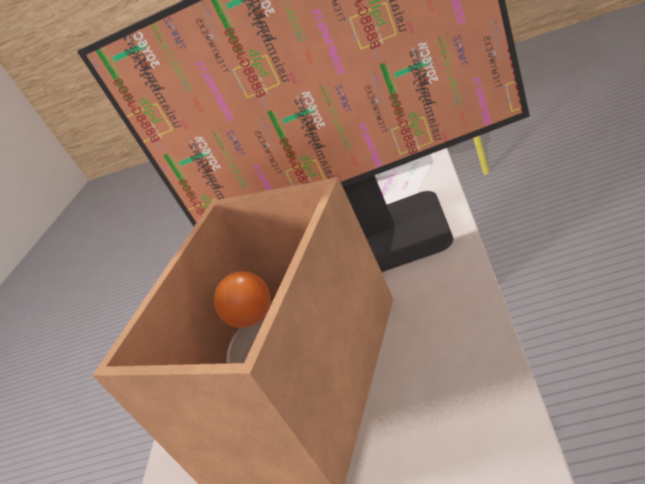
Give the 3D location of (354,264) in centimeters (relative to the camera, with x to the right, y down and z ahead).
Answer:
(4.1, 2.8, 72.6)

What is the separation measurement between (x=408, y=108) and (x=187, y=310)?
41.6cm

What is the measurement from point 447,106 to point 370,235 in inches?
9.77

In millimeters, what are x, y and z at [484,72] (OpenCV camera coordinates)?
(225, -236, 792)

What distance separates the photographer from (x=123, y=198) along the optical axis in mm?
4108

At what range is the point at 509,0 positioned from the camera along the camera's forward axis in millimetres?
3363

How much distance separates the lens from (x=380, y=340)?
77.1cm

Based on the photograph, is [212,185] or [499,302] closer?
[499,302]

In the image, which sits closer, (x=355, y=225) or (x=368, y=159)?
(x=355, y=225)

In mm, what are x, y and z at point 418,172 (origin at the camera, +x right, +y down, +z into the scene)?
(181, -131, 1071)

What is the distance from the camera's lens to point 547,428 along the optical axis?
0.591m

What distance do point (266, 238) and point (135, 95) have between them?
0.269 m

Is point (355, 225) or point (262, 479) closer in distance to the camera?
point (262, 479)

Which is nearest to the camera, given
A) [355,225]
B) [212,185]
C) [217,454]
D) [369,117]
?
[217,454]

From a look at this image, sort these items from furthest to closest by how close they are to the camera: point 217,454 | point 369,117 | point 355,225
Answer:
point 369,117 → point 355,225 → point 217,454

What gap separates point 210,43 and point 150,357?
411mm

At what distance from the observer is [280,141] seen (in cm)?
84.0

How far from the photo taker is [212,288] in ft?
2.516

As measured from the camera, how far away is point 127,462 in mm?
2075

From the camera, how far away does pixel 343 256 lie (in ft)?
2.302

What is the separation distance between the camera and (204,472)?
68.3 centimetres

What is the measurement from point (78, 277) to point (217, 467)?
3.052 metres

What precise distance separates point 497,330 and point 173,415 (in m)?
0.399
